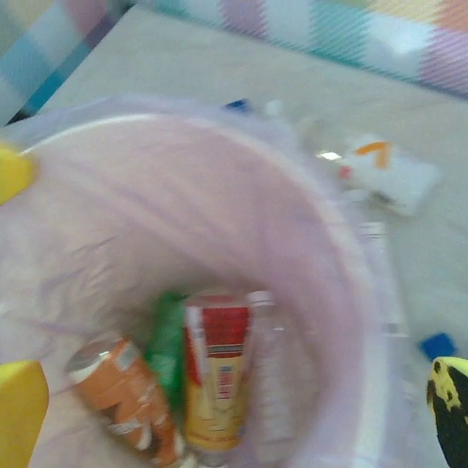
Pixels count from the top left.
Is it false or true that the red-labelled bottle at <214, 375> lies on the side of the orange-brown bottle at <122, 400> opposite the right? false
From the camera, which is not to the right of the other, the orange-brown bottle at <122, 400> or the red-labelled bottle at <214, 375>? the orange-brown bottle
